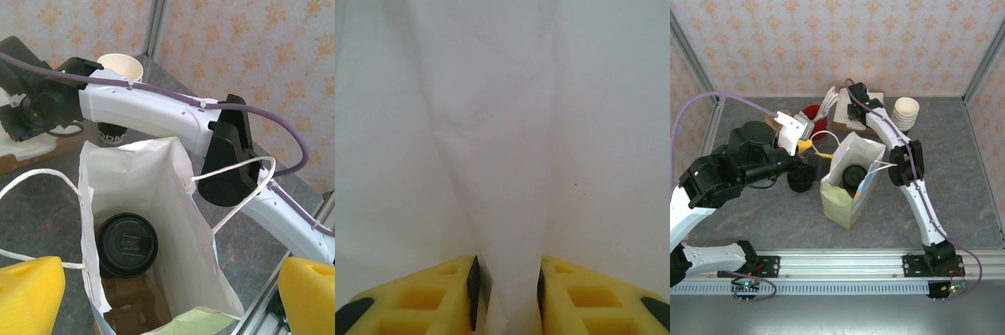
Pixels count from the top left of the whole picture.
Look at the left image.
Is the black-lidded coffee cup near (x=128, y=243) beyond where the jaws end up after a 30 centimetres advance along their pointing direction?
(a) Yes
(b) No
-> b
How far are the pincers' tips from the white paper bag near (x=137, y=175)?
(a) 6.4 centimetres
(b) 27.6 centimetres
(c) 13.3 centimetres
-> b
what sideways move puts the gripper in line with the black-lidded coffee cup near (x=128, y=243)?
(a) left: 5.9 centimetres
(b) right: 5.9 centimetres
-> a
